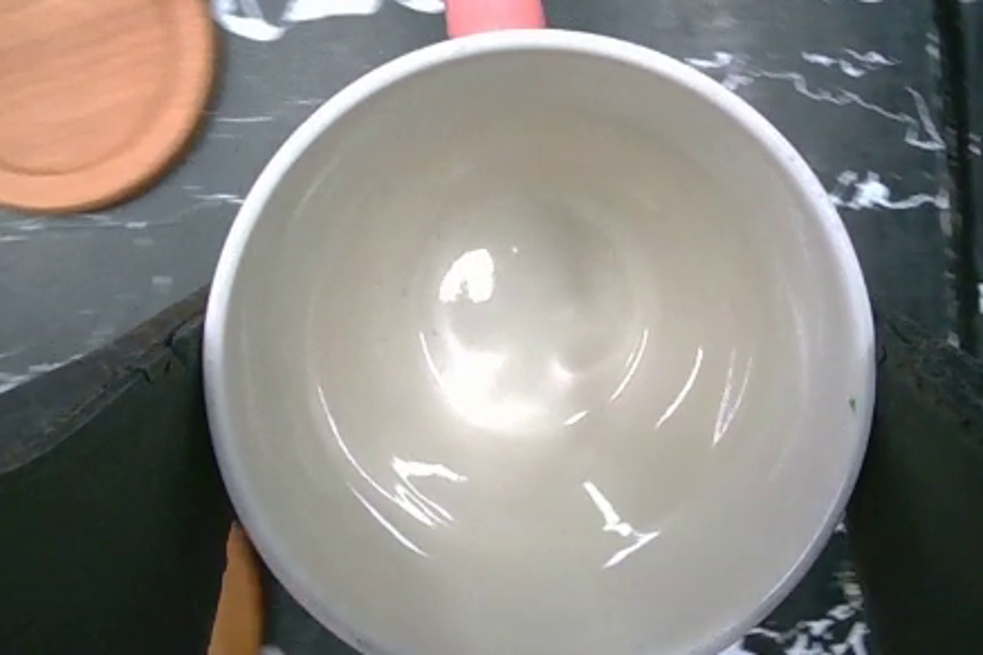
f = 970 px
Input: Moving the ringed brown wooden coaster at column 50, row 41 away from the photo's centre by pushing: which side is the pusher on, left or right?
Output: right
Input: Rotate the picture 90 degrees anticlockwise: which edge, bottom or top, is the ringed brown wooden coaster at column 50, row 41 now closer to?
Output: bottom
